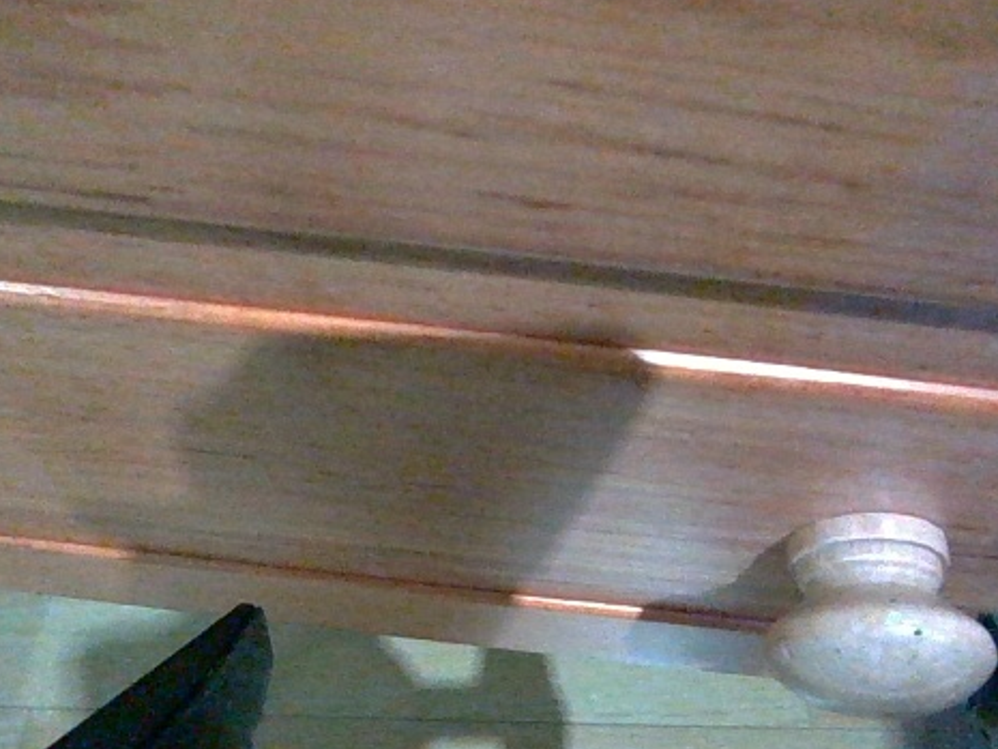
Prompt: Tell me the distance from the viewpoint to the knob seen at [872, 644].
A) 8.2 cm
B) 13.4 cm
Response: A

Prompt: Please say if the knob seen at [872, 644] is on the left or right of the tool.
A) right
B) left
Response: A

